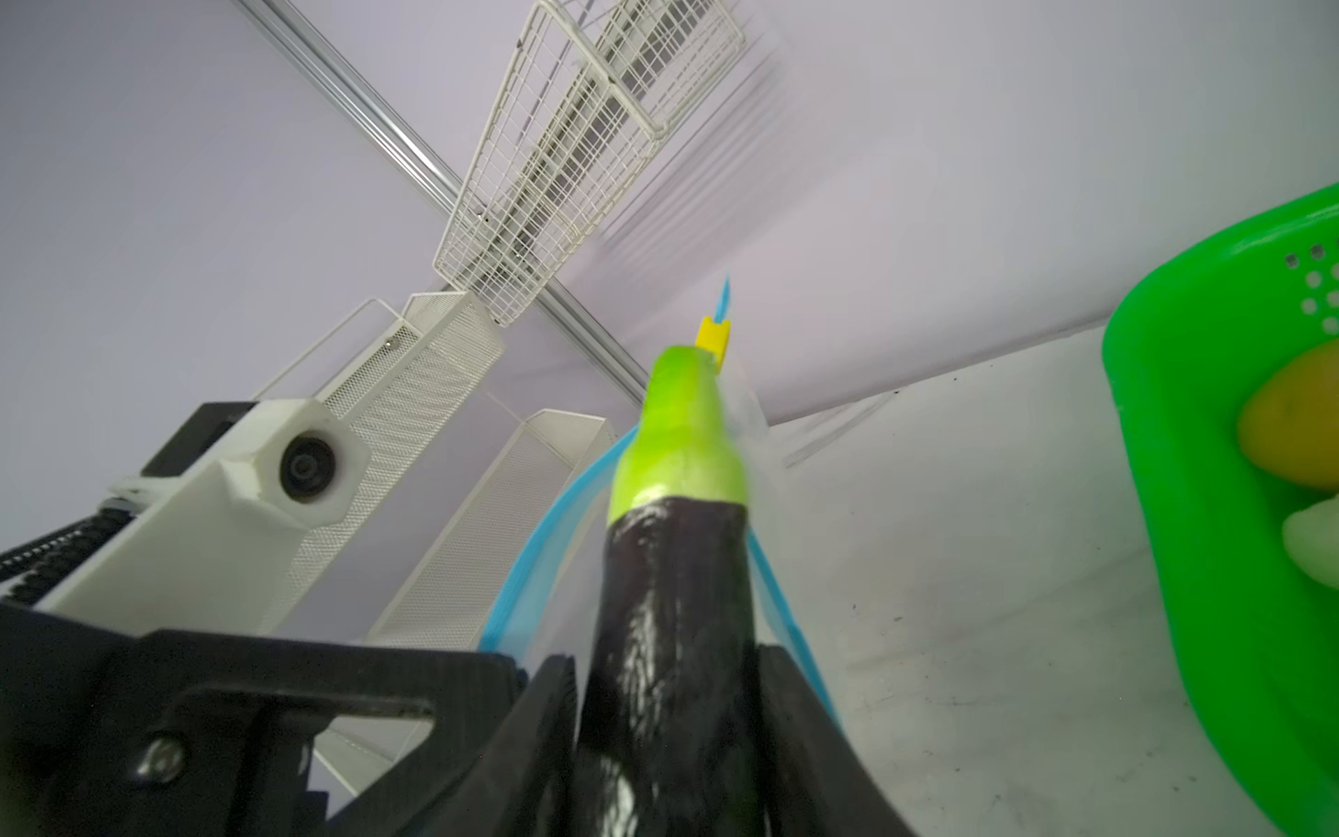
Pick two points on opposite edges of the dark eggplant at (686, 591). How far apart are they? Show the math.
True size ≈ 2.7 cm
Endpoints: (601, 591), (752, 591)
Size in the image = 752 - 601 = 151 px
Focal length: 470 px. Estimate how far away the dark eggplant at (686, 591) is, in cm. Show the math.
Distance = focal length * true size / size in the image = 470 * 2.7 / 151 = 8.4 cm
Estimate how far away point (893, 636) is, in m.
0.321
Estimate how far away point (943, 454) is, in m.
0.387
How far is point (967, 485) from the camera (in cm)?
35.2
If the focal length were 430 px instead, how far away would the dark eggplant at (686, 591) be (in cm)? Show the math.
Distance = focal length * true size / size in the image = 430 * 2.7 / 151 = 7.7 cm
